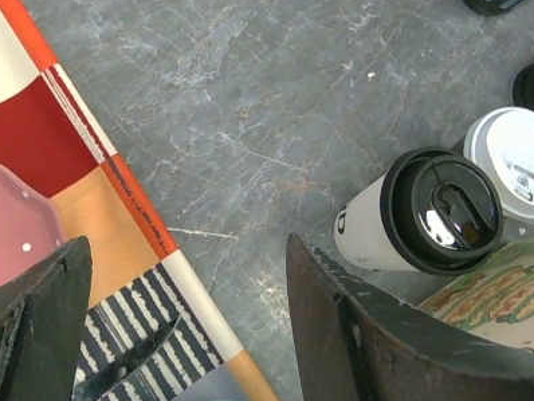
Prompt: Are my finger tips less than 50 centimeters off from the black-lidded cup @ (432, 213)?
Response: yes

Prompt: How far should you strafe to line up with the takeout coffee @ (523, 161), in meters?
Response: 0.251 meters right

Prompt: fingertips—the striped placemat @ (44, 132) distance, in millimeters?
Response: 315 millimeters

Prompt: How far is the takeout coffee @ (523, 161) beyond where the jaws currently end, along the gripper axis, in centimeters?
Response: 17.9 centimeters

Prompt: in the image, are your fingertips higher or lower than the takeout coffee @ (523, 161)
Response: lower

